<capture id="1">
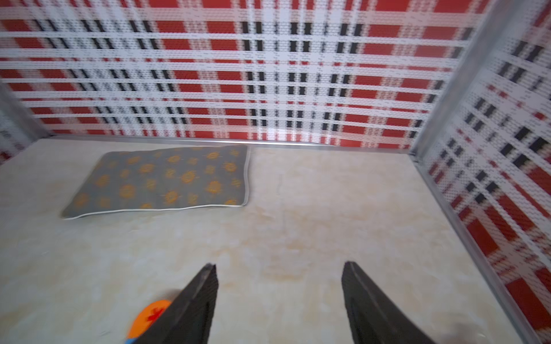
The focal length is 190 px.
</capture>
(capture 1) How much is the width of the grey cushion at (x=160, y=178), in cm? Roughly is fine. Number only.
14

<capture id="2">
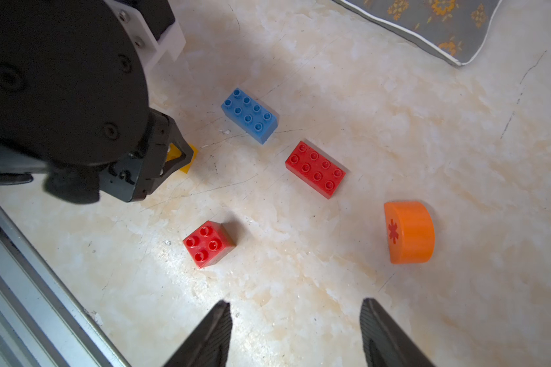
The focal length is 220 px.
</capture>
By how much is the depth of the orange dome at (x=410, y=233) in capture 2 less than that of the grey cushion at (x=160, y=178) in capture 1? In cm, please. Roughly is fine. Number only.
19

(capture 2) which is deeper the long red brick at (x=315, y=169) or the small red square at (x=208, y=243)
long red brick

